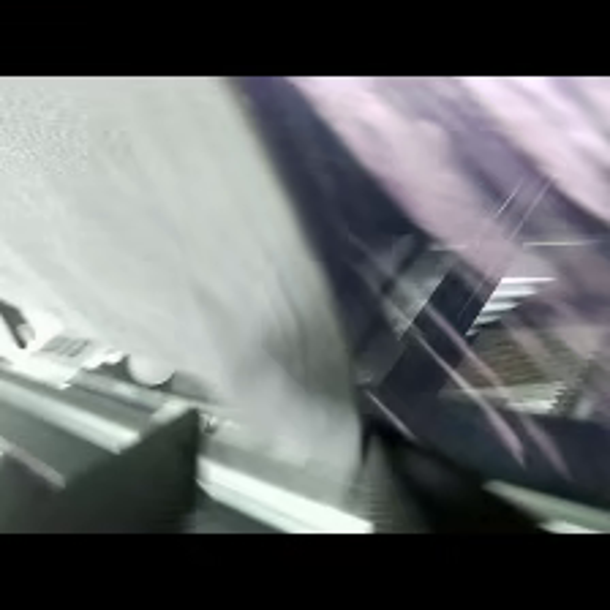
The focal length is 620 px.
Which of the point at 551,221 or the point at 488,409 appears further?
the point at 488,409

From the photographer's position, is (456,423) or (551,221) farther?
(456,423)

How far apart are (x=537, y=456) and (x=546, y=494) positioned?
15mm

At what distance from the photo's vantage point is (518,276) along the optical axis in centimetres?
10.9

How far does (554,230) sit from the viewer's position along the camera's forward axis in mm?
98

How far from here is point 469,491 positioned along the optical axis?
0.11m

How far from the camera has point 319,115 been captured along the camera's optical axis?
109 millimetres

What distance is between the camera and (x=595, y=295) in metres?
0.10

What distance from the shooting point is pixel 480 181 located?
0.326 feet

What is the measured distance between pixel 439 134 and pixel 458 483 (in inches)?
2.47

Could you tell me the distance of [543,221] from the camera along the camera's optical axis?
0.323ft

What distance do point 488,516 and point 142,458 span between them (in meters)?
0.07

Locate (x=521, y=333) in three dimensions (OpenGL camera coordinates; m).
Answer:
(0.048, 0.001, -0.119)

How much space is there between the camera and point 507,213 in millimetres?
101

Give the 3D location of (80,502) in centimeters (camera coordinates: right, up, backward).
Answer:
(-3.1, -2.8, -10.6)

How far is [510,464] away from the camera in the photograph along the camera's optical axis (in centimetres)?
15.3

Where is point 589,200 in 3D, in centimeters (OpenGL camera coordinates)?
(4.7, 2.0, -9.2)

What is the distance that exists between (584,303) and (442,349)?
3.5cm

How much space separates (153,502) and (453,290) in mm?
70

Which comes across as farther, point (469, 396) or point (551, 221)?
point (469, 396)

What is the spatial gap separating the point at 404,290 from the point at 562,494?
67 mm
